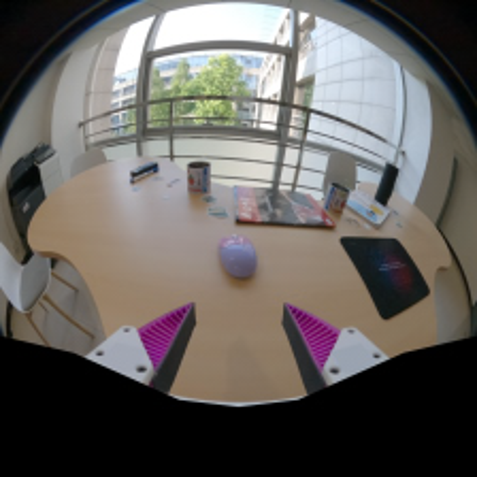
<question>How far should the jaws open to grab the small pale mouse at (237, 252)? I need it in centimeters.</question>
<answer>5.8 cm</answer>
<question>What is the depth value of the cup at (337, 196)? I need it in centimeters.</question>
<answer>49.8 cm</answer>
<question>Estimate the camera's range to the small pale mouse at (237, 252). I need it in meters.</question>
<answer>0.312 m</answer>
